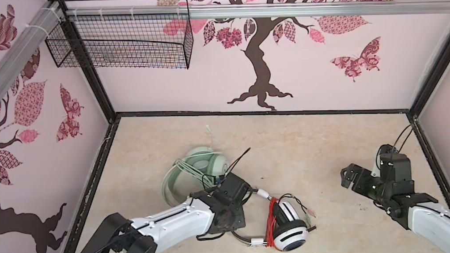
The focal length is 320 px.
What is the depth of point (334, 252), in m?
0.90
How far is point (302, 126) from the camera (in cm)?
120.4
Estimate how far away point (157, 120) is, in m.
1.24
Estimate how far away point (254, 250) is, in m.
0.90
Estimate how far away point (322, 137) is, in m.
1.16
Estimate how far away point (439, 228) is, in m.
0.56
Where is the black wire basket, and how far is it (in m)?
(153, 41), 0.806 m
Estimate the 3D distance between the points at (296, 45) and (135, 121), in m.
0.67
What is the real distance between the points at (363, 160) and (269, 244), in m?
0.46
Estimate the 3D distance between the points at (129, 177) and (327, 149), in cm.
68.1
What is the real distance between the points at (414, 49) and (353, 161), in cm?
44.0
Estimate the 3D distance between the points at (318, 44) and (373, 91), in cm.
32.0
